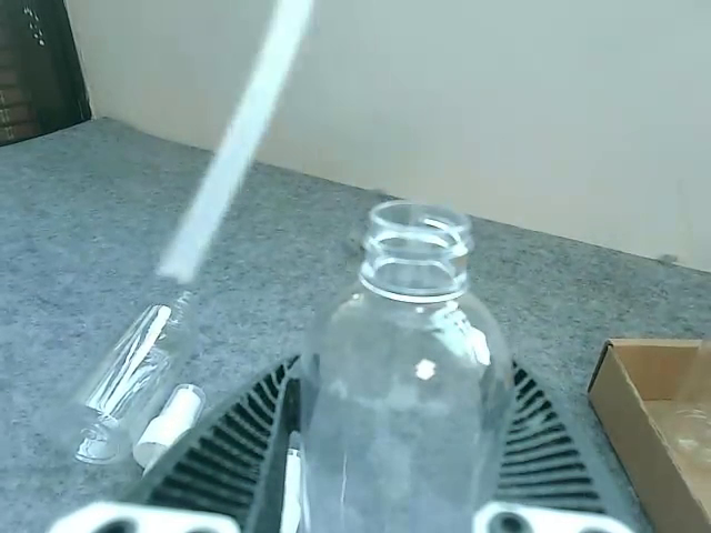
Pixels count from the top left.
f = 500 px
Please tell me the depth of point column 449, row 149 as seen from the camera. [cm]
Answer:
Roughly 46.5cm
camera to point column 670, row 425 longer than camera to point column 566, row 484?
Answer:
Yes
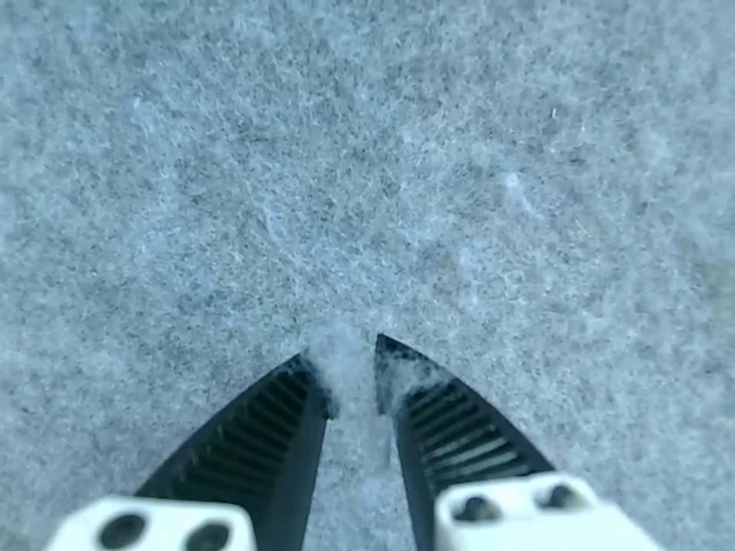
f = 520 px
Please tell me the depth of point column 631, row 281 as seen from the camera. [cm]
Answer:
Roughly 14.0cm
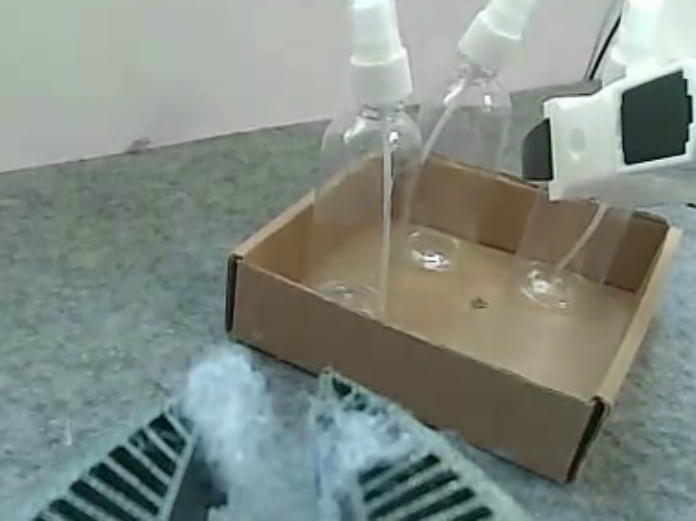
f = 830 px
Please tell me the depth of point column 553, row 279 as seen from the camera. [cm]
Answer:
Roughly 41.5cm
